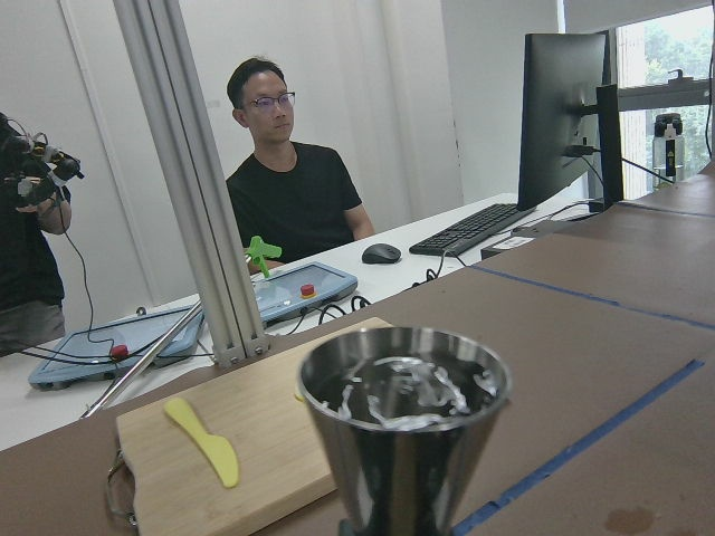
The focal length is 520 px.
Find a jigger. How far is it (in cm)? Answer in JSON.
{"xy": [406, 401], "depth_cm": 13.8}
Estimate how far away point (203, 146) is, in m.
0.586
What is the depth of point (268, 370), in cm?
59.1
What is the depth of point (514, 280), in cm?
76.9
